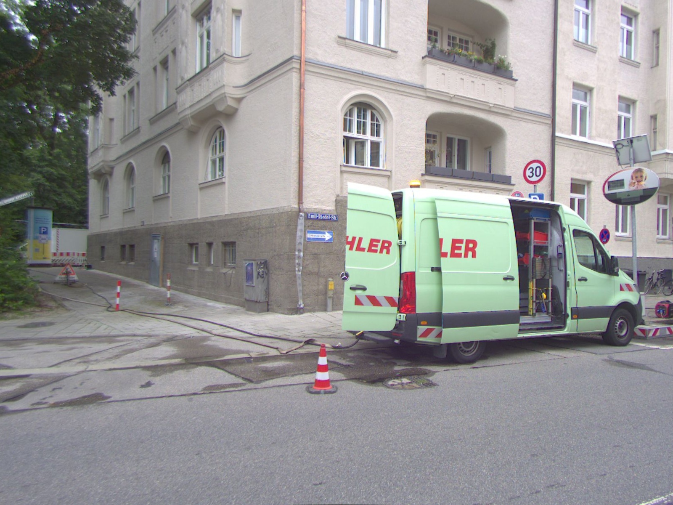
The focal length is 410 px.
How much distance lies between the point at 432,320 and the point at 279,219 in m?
6.39

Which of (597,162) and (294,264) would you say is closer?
(294,264)

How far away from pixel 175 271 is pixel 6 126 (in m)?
7.00

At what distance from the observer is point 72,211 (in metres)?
45.2

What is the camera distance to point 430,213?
616 centimetres

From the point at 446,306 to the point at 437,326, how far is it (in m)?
0.35

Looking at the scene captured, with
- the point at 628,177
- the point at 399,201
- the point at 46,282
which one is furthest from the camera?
the point at 46,282

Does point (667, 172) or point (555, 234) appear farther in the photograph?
point (667, 172)

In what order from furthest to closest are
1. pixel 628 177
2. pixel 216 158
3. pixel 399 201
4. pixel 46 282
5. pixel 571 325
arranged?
pixel 46 282
pixel 216 158
pixel 628 177
pixel 571 325
pixel 399 201

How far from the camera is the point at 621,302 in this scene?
7985 mm

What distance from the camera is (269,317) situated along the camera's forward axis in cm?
1042

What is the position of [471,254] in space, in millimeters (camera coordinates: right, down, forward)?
(2040, 26, 6232)

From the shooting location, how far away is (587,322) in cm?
741

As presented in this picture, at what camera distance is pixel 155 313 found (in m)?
11.3

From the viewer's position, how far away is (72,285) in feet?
57.0

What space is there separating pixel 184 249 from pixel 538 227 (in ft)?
42.2

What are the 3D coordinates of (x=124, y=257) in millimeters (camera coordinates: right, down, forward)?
(-11161, 241, 21987)

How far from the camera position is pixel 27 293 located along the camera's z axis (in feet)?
42.9

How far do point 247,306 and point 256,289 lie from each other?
2.00ft

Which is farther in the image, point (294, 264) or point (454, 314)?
point (294, 264)

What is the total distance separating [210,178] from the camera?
1453 centimetres

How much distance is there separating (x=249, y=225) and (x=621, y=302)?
9.65 meters

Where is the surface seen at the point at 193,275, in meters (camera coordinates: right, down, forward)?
(-5.35, 0.81, 15.54)
